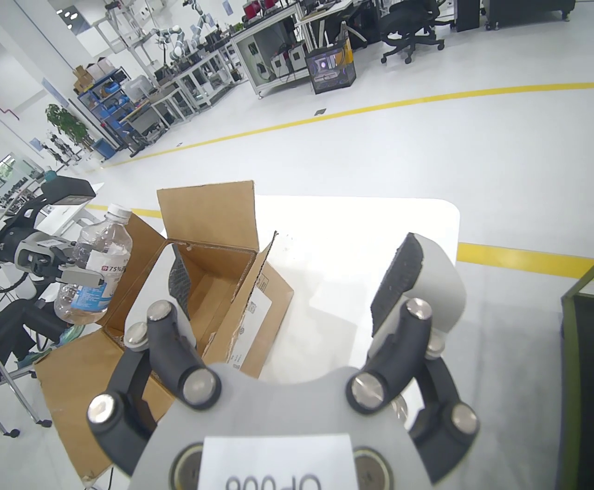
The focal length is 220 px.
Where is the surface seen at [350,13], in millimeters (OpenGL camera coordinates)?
(730, 2598, -2358)

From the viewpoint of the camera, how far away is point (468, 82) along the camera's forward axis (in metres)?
1.691

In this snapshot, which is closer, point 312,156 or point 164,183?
point 312,156

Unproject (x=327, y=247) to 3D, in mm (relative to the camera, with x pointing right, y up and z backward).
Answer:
(94, -20, -528)

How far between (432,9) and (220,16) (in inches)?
200.58

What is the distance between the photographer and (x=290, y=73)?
9.892 ft

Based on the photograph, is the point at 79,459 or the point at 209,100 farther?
the point at 209,100

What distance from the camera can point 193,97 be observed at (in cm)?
451.0

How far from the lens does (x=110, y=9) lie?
3.913m

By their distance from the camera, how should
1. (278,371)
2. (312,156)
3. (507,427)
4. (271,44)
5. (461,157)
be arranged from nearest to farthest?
(278,371) → (507,427) → (461,157) → (312,156) → (271,44)

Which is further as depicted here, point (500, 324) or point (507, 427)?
point (500, 324)

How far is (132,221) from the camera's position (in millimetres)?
489

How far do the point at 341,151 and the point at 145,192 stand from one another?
275.1cm

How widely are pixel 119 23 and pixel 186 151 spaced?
12.213 ft

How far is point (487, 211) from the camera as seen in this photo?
1034 mm

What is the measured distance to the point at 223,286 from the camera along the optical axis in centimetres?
59.1

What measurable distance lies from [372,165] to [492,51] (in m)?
1.850

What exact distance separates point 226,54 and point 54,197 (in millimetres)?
6271

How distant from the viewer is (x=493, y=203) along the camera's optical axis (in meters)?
1.043

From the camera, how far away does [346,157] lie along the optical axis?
1724mm

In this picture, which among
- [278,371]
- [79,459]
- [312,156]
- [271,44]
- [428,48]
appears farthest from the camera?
[271,44]

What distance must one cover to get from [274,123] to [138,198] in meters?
2.126

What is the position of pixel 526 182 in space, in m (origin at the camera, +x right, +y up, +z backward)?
(1.227, 0.293, -1.030)
